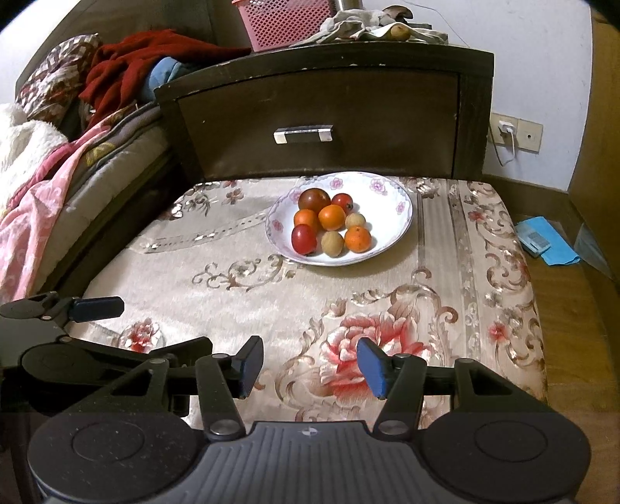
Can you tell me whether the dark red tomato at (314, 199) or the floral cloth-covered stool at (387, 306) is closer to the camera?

The floral cloth-covered stool.

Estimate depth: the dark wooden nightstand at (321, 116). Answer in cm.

The camera is 37.5 cm from the dark wooden nightstand at (321, 116).

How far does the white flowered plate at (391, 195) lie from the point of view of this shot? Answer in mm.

It's roughly 354 mm from the lens.

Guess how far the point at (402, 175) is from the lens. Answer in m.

Somewhere near 0.407 m.

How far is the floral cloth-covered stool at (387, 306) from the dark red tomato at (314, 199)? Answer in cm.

Looks like 16.4 cm.

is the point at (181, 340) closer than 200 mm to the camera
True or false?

False.

